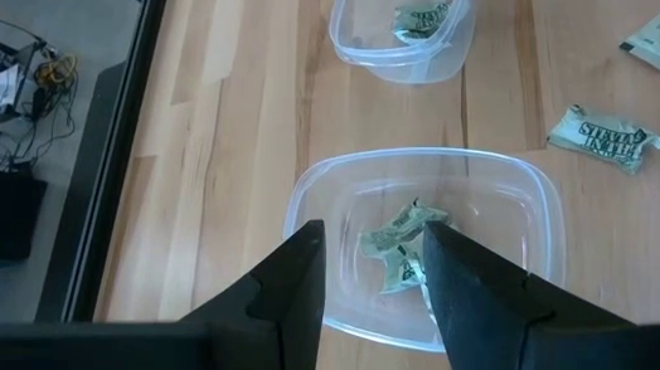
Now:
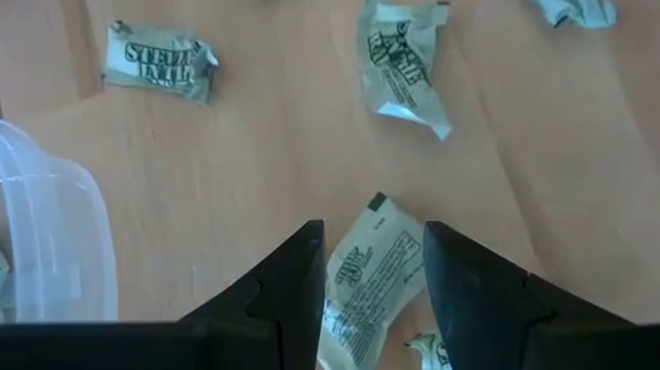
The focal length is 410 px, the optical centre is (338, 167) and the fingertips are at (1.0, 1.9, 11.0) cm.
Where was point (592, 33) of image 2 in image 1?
out of view
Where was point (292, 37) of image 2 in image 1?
out of view
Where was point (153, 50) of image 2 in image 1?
[601, 129]
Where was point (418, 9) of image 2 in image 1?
out of view
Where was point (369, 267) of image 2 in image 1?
out of view
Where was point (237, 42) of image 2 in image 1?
out of view
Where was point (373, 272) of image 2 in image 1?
out of view
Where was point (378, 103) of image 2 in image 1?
out of view
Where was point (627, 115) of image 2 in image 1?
out of view
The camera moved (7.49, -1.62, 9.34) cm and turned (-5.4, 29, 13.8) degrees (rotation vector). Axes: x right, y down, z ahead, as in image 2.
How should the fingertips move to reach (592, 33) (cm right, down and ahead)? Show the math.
In image 1: out of view, so can't triangulate
Depth by eye ≈ 13.9 cm
Right of the camera = (x - centre x) * depth / focal length = (592 - 338) * 13.9 / 410 = 8.6 cm
Down from the camera = (y - centre y) * depth / focal length = (33 - 167) * 13.9 / 410 = -4.5 cm
From the fingertips = (right, down, depth) - fingertips = (8.6, -4.5, 13.9) - (1.0, 1.9, 11.0) = (7.6, -6.4, 2.9) cm
Between the fingers? no
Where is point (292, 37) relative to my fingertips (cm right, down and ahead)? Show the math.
In image 1: out of view, so can't triangulate
Depth by eye ≈ 15.0 cm
Right of the camera = (x - centre x) * depth / focal length = (292 - 338) * 15.0 / 410 = -1.7 cm
Down from the camera = (y - centre y) * depth / focal length = (37 - 167) * 15.0 / 410 = -4.8 cm
From the fingertips = (right, down, depth) - fingertips = (-1.7, -4.8, 15.0) - (1.0, 1.9, 11.0) = (-2.7, -6.7, 4.0) cm
Between the fingers? no
